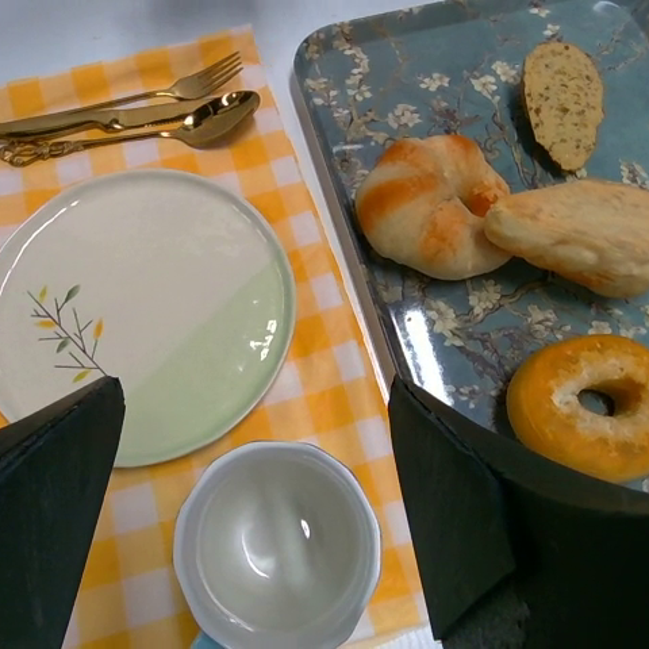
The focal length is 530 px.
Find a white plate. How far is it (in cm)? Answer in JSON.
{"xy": [146, 277], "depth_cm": 36.0}
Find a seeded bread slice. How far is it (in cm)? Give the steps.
Location: (564, 91)
Endpoints: (526, 106), (602, 106)
Apparent span = 602 - 526 = 76 px
Real span ≈ 5.7 cm
Depth = focal length · real span / apparent span = 530 · 5.7 / 76 = 39.8 cm
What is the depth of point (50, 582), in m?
0.099
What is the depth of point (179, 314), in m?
0.350
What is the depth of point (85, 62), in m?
0.442
